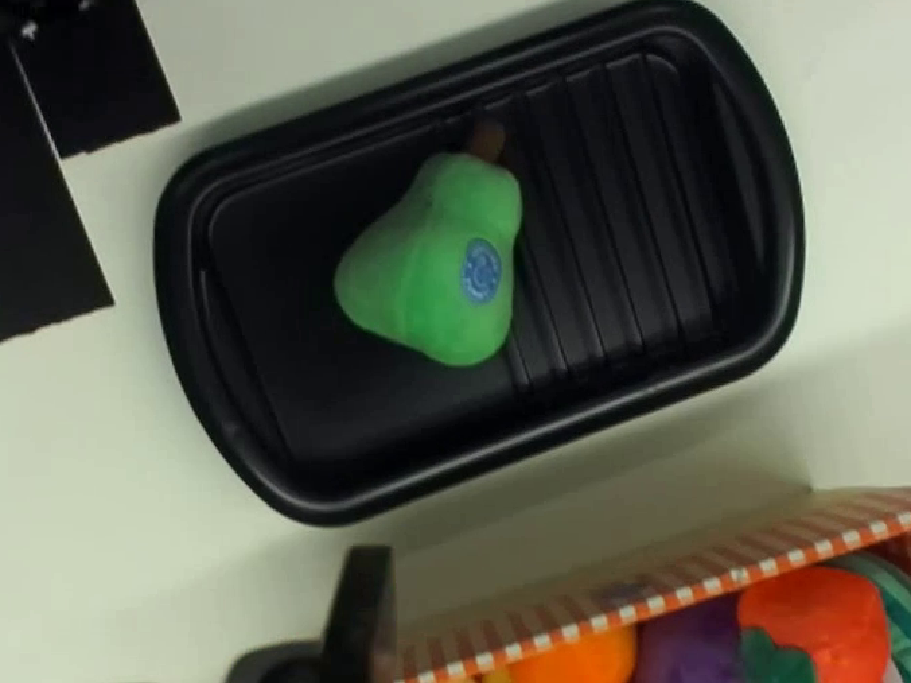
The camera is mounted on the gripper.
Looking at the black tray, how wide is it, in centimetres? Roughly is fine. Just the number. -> 16
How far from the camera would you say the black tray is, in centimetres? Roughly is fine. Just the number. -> 41
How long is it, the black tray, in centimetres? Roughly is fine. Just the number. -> 26
